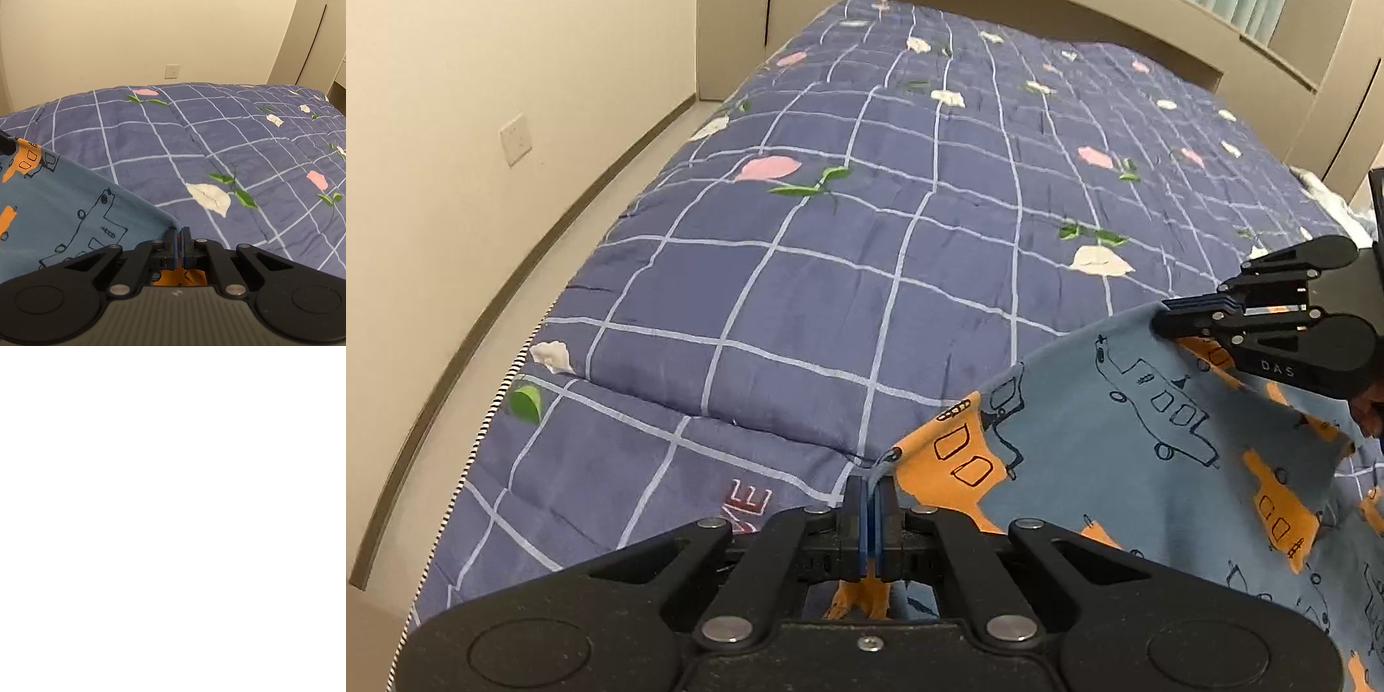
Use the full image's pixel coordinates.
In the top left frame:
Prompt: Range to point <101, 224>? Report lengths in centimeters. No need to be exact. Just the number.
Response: 15

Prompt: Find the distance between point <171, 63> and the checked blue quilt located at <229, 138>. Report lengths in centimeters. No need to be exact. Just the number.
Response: 101

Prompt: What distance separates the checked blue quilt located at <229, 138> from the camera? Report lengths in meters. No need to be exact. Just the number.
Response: 0.28

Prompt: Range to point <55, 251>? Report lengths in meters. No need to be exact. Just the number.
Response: 0.12

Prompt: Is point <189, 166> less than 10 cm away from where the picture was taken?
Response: No

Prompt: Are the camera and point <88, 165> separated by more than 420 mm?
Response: No

